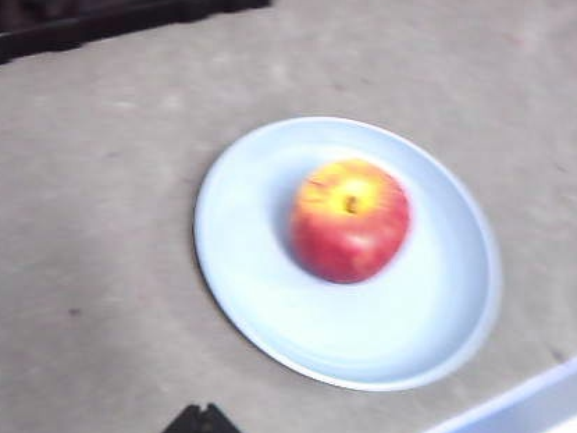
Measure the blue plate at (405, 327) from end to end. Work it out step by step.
Actual span ≈ 20.2 cm
Edges: (205, 182), (491, 325)
Span in pixels = sqrt((491 - 205)^2 + (325 - 182)^2) = 320 px
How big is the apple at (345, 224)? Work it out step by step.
Actual span ≈ 7.8 cm
Edges: (320, 277), (375, 166)
Span in pixels = sqrt((375 - 320)^2 + (277 - 166)^2) = 124 px
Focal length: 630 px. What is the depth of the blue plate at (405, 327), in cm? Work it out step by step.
Distance from the camera = focal length * actual span / span in pixels = 630 * 20.2 / 320 = 39.8 cm
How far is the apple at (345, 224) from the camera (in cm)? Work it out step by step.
Distance from the camera = focal length * actual span / span in pixels = 630 * 7.8 / 124 = 39.6 cm
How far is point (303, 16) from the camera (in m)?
0.519
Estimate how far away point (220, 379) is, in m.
0.379
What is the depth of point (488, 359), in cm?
41.1
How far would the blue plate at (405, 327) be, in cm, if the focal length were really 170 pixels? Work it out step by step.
Distance from the camera = focal length * actual span / span in pixels = 170 * 20.2 / 320 = 10.7 cm
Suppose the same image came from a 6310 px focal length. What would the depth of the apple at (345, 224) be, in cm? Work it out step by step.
Distance from the camera = focal length * actual span / span in pixels = 6310 * 7.8 / 124 = 396.9 cm
